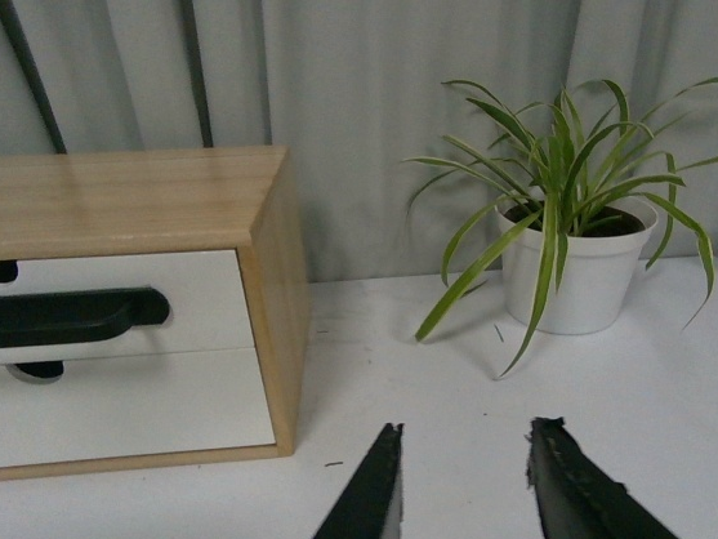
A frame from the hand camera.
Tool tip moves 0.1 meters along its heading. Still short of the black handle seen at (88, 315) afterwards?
yes
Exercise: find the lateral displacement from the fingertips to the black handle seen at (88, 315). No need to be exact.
Best guess: 0.21 meters to the left.
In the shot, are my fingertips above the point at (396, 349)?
No.
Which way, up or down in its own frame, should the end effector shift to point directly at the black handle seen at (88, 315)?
It's down.
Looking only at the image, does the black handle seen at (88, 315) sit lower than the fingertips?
No.
